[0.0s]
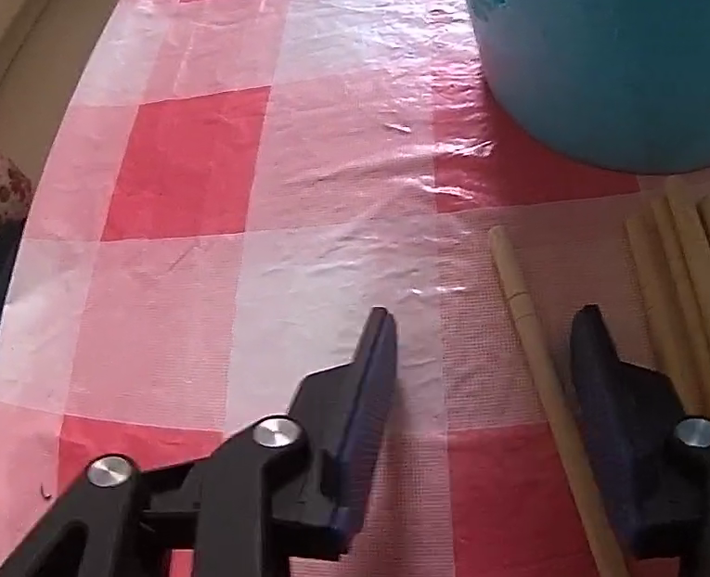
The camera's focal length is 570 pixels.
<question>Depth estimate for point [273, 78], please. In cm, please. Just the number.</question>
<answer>18.5</answer>
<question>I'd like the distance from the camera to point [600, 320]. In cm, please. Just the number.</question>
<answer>10.8</answer>
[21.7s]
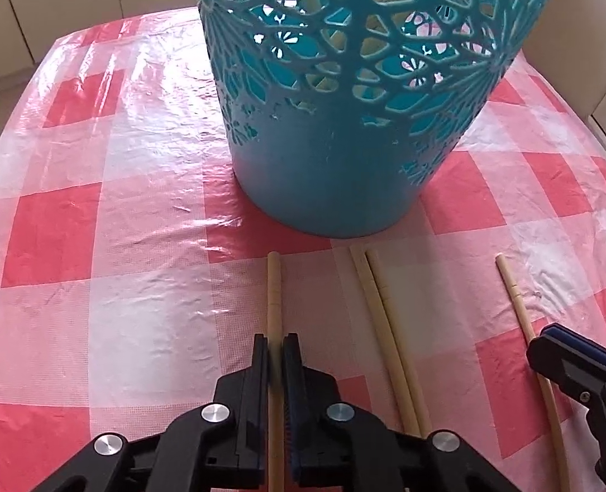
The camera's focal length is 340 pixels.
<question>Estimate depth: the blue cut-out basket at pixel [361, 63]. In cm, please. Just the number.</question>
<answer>7.4</answer>
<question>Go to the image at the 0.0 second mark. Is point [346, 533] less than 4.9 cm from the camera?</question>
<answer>Nope.</answer>
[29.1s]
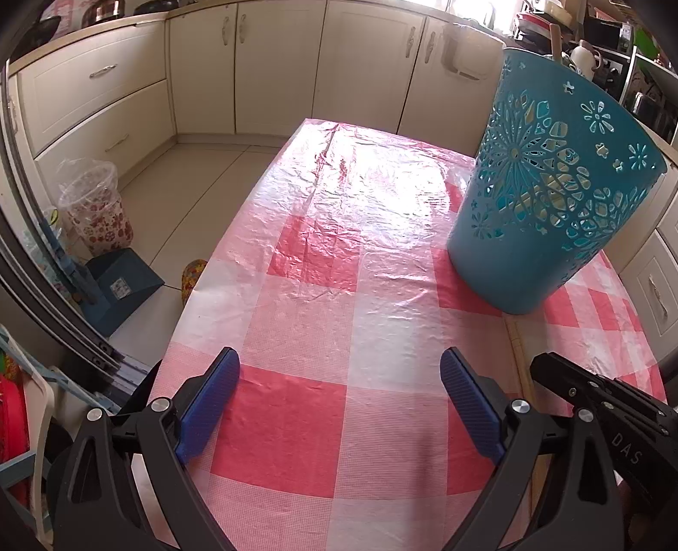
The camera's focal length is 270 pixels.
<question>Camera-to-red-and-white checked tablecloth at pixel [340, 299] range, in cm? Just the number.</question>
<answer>15.2</answer>
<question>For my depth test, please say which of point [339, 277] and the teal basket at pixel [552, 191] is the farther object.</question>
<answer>point [339, 277]</answer>
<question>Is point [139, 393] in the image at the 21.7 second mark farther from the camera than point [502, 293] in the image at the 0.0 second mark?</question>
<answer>Nope.</answer>
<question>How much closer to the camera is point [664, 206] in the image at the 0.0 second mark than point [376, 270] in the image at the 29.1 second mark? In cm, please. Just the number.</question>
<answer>4.1</answer>
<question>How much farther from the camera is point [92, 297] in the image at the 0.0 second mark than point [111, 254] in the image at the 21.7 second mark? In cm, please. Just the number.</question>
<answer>2.9</answer>
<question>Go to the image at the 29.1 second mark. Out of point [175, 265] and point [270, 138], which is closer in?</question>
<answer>point [175, 265]</answer>
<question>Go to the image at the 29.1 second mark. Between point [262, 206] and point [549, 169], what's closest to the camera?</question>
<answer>point [549, 169]</answer>
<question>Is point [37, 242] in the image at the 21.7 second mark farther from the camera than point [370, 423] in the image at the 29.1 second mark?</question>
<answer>Yep.</answer>
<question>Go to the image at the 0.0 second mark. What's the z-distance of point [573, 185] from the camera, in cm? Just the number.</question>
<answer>14.0</answer>
